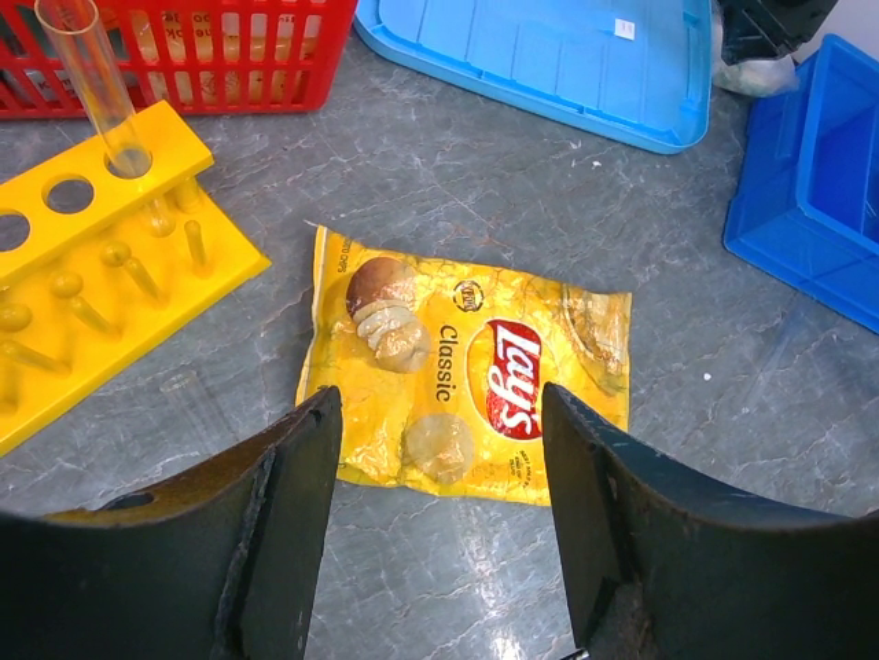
Can you tell me the distance from the gripper's fingers to the yellow chips bag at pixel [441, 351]? I need it in cm. Just the number. Answer: 21.5
Can you tell me the distance from the gripper's fingers to the yellow test tube rack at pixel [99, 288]? I need it in cm. Just the number. Answer: 27.3
Can you tell me the distance from the gripper's fingers to the blue bin at pixel [804, 223]? I need it in cm. Just the number. Answer: 40.5
